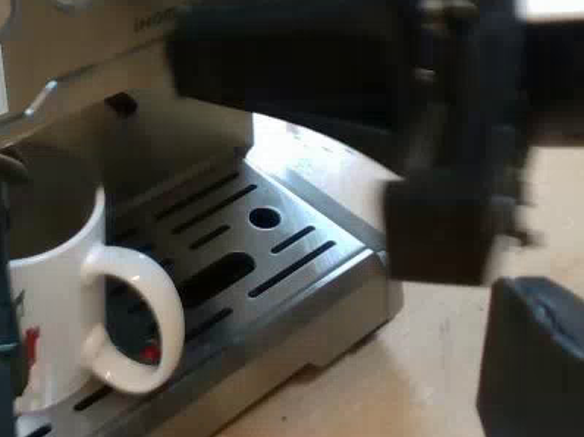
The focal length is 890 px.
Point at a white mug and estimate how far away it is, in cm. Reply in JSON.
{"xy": [62, 258], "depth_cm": 35.2}
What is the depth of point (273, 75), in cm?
22.4
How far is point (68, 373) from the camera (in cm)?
39.4
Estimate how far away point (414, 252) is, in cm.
15.9
